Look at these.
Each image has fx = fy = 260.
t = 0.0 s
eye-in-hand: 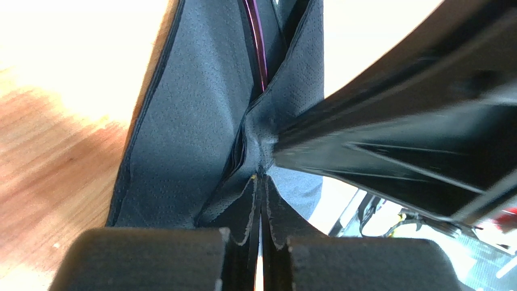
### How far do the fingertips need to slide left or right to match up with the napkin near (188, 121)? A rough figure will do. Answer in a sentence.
Lining my fingers up with the napkin near (188, 121) takes a sideways move of 3 cm to the left.

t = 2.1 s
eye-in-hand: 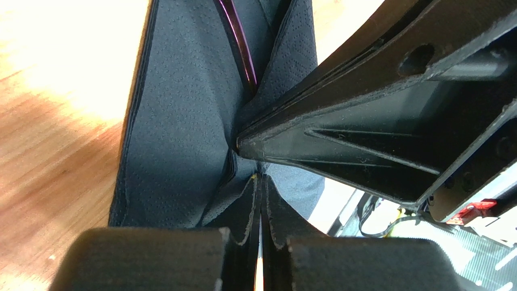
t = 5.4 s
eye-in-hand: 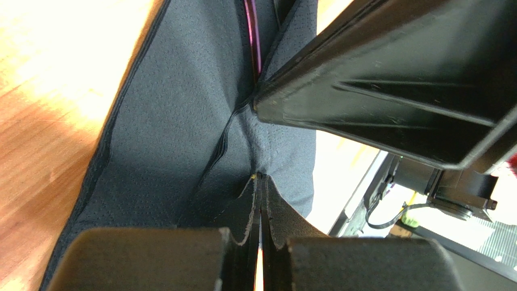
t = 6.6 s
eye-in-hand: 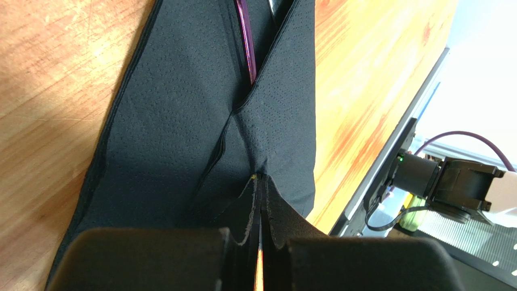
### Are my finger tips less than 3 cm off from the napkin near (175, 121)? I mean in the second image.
no

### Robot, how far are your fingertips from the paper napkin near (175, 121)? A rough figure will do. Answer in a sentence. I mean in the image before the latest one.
Distance from the claw tips to the paper napkin near (175, 121) is estimated at 7 cm.

